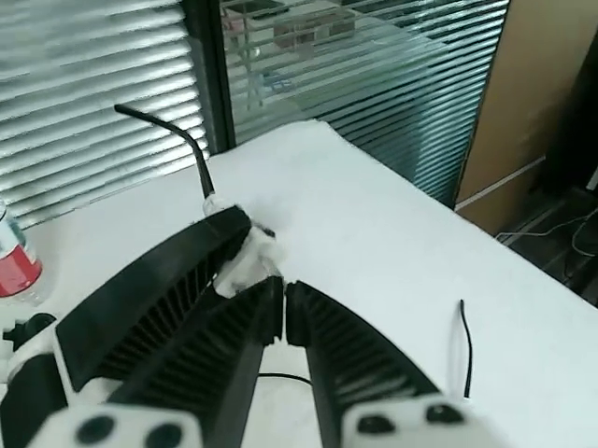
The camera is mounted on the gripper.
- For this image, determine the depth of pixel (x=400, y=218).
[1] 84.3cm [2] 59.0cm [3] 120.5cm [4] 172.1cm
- 2
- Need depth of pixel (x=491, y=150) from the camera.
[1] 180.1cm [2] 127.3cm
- 2
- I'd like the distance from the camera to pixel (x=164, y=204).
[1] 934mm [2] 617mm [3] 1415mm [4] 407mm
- 2
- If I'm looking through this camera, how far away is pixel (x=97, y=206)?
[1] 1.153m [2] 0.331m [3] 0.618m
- 3
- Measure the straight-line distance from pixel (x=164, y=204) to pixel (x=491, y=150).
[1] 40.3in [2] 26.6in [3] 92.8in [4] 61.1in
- 1
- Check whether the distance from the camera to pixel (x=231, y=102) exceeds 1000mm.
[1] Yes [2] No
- 2
